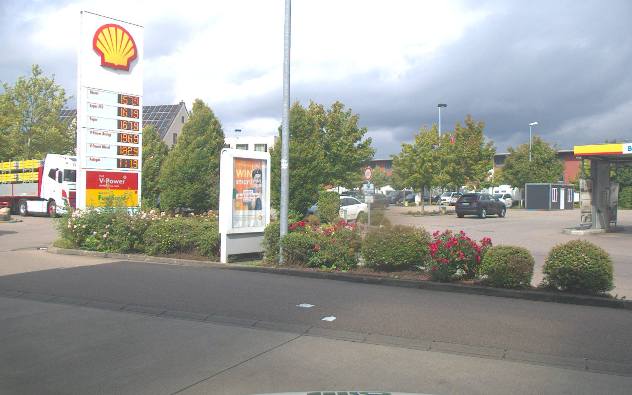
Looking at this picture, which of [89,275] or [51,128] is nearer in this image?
[89,275]

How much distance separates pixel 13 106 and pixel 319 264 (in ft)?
193

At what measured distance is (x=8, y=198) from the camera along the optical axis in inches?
1476

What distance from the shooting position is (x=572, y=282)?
8461 mm

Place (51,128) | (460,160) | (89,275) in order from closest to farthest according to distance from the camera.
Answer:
1. (89,275)
2. (460,160)
3. (51,128)

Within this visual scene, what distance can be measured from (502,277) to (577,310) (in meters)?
1.48

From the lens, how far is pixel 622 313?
7271 mm

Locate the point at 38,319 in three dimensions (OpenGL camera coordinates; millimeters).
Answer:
(-3763, -1587, -7083)

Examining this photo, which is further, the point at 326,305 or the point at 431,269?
the point at 431,269

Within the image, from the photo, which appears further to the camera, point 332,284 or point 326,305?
point 332,284

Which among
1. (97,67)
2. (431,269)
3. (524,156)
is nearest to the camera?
(431,269)

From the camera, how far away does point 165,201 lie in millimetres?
36478

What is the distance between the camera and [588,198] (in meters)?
23.9

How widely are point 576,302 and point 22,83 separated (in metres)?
63.9

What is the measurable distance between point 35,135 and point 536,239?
59731mm

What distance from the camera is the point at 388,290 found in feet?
30.0

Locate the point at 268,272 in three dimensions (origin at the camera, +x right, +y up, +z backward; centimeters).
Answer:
(-111, -155, -1114)

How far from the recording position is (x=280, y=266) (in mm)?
11686

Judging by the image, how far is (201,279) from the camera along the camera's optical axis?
10.2 m

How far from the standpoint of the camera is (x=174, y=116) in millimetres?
78544

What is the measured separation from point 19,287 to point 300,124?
18750 mm

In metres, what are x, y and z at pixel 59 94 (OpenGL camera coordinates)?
(-29.61, 10.76, -60.21)

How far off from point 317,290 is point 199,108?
27.0 meters
